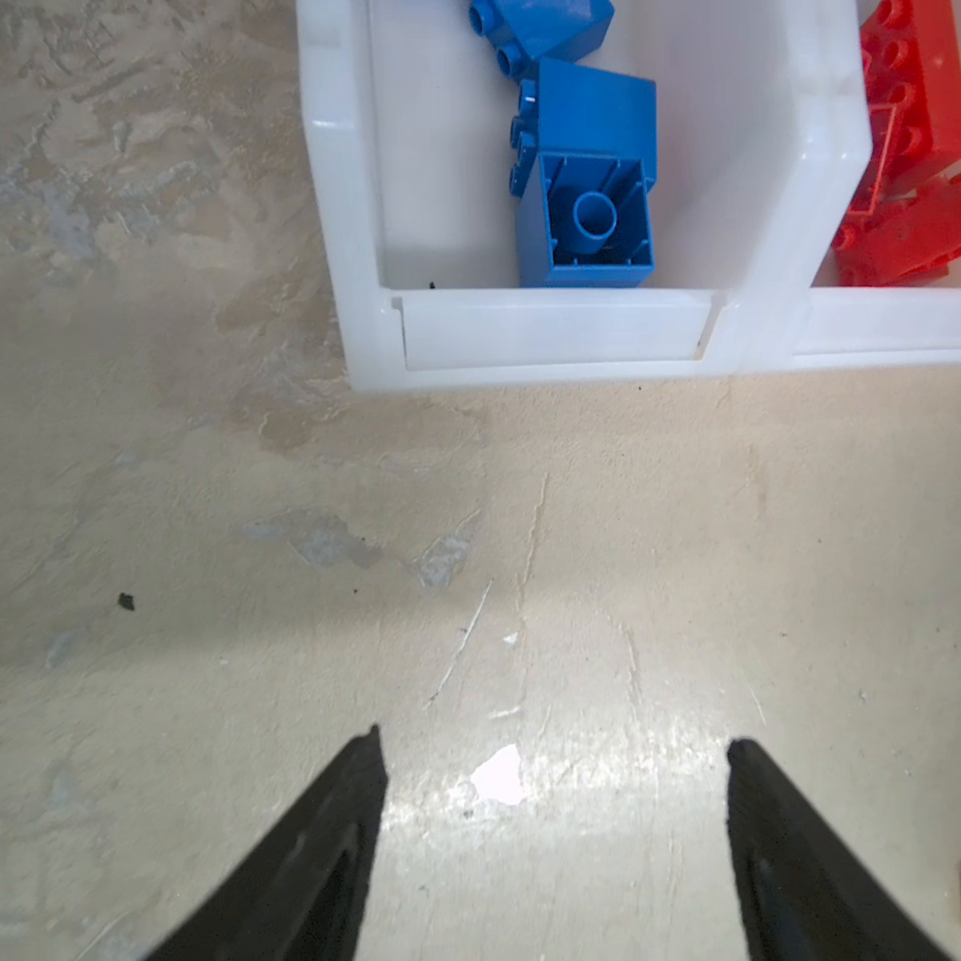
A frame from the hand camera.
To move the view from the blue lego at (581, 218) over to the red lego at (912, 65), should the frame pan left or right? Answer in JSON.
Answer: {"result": "right"}
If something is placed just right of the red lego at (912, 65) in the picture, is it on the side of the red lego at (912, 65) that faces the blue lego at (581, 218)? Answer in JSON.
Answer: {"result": "no"}
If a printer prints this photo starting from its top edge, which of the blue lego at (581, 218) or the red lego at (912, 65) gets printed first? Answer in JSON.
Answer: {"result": "the red lego"}
